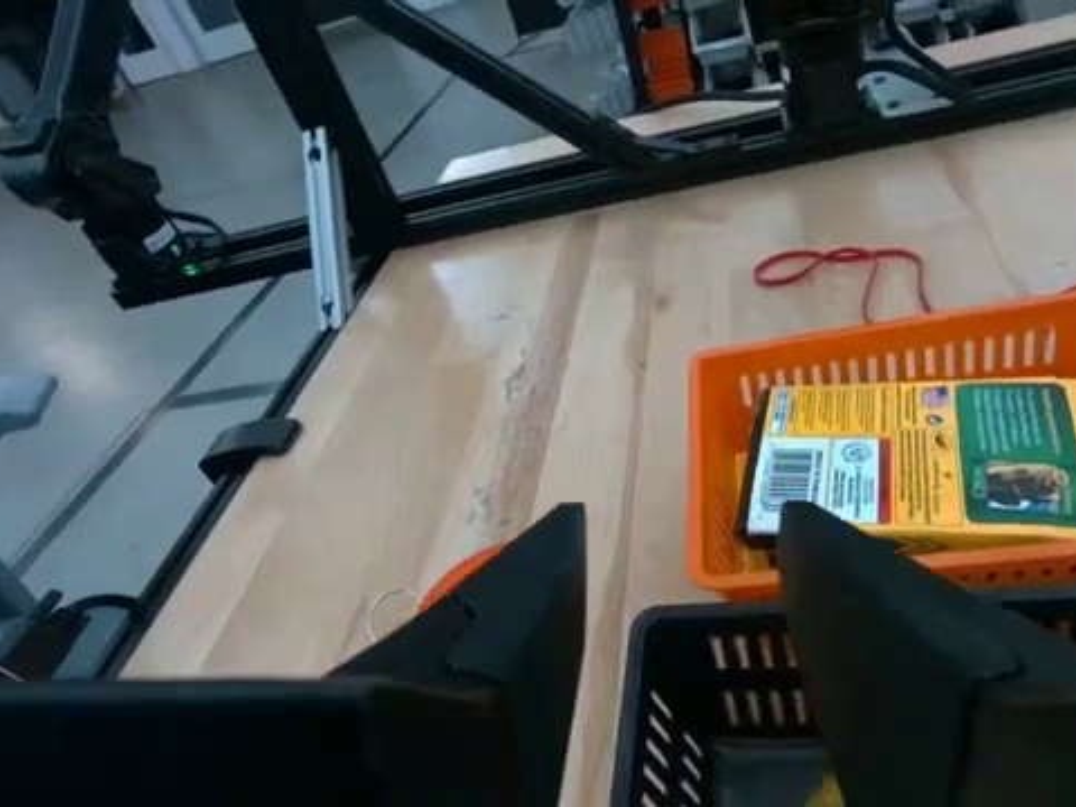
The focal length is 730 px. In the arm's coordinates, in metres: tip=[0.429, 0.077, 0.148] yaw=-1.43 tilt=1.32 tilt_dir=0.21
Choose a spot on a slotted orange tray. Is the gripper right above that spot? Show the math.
Slotted orange tray: pixel (1072, 335)
Where the gripper would land: below the image
Offset right in the image ~ 0.138 m
Offset up in the image ~ 0.150 m
Image right, in the arm's axes = (cos(yaw), sin(yaw)) = (cos(-1.43), sin(-1.43)) = (0.140, -0.990)
Image up, in the arm's axes = (-sin(yaw), cos(yaw)) = (0.990, 0.140)
Move = offset right * image right + offset up * image up = 0.138 * (0.140, -0.990) + 0.150 * (0.990, 0.140) = (0.168, -0.116) m
Target = tip + move = (0.429, 0.077) + (0.168, -0.116) = (0.597, -0.039) m
Distance to move = sqrt(0.168**2 + (-0.116)**2) = 0.204 m
Lined up (within 0.02 m)? 0.204 >= 0.02, so no
